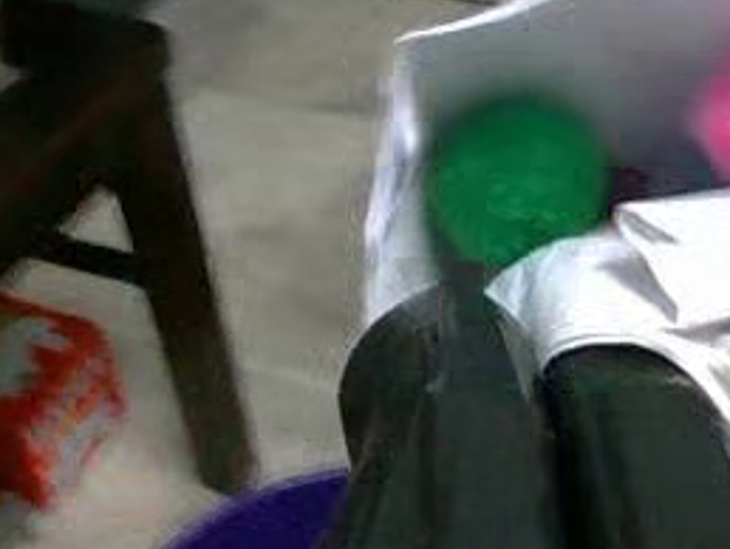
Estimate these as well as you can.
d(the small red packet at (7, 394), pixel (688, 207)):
874 mm
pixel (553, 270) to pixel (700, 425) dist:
28 mm
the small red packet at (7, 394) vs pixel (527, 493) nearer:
pixel (527, 493)
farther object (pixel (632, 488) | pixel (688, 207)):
pixel (688, 207)
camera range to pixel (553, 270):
99 mm
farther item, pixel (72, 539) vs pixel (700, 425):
pixel (72, 539)
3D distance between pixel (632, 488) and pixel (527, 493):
6 mm
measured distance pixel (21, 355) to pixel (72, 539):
153 mm
